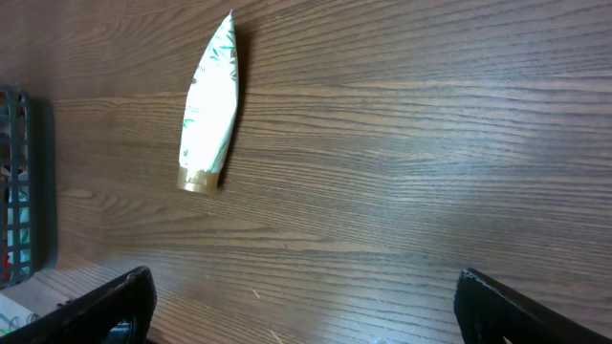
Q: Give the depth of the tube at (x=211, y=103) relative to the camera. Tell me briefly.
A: Somewhere near 35.9 cm.
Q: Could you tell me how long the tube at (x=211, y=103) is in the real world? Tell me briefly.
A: Somewhere around 20.0 cm.
